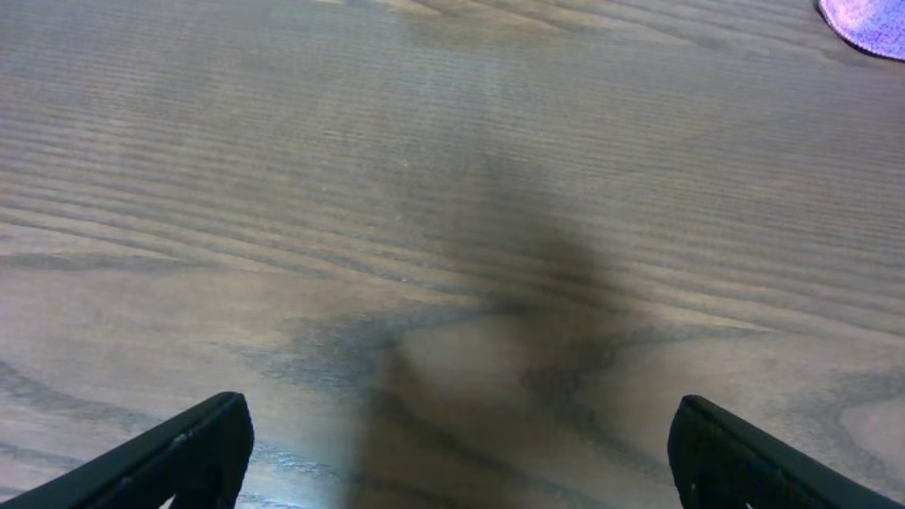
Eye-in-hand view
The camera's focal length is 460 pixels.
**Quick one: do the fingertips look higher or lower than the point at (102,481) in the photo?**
higher

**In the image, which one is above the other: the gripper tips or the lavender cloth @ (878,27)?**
the lavender cloth @ (878,27)

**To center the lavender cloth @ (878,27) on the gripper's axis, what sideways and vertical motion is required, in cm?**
right by 26.8 / up by 7.5

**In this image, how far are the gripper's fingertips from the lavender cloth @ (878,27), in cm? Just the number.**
37.7

